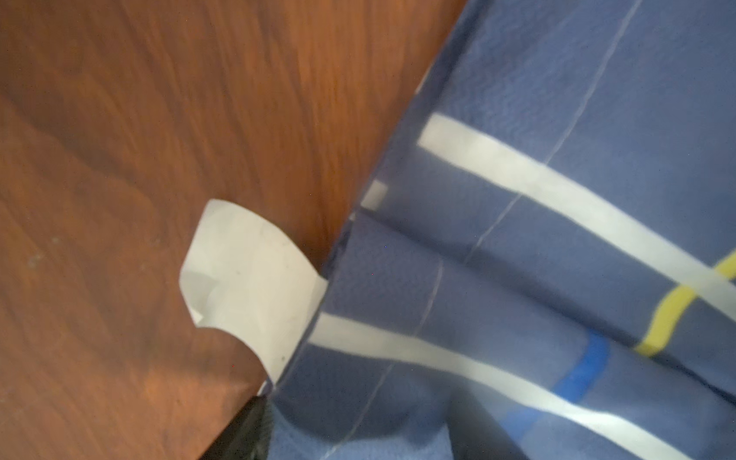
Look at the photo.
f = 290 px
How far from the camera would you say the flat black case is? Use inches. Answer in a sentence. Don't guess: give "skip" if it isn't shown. skip
The white label is how far from the camera? Use inches. Answer in a sentence. Don't guess: give "skip" if it isn't shown. From the lens, the white label is about 3.5 in away.
